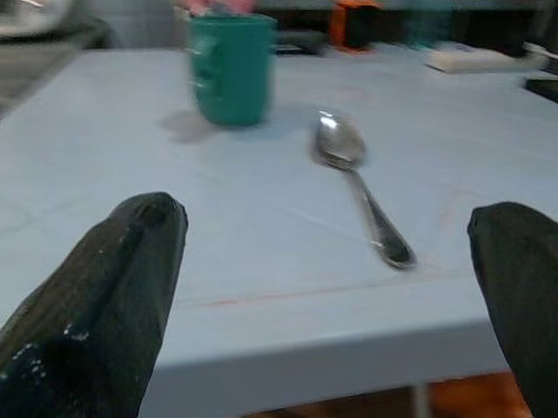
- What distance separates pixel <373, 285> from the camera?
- ~24.1 centimetres
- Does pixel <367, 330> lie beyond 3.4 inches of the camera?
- yes
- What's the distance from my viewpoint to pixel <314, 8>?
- ~86.7 centimetres
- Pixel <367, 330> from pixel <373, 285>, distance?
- ~3.7 centimetres
